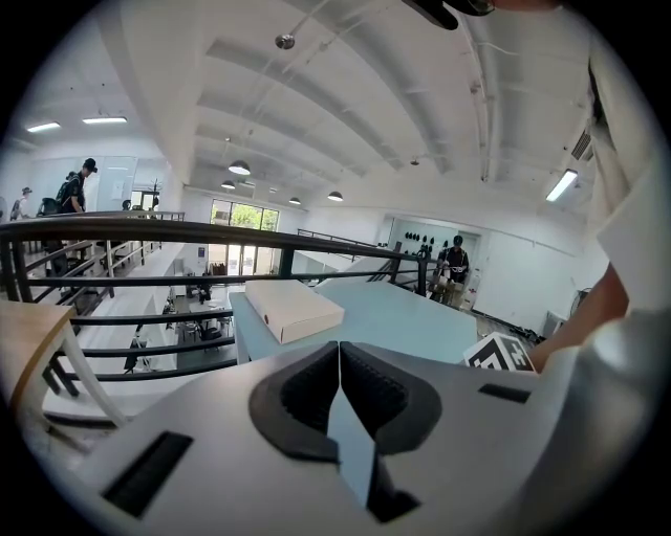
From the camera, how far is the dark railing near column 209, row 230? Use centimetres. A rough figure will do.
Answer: 52 cm
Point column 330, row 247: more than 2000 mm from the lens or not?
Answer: No
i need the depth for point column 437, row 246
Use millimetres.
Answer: 4971 mm
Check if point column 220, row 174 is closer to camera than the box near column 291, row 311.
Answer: No
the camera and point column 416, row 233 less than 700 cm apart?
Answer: Yes
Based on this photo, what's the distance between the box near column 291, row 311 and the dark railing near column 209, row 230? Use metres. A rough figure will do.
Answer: 0.47 m
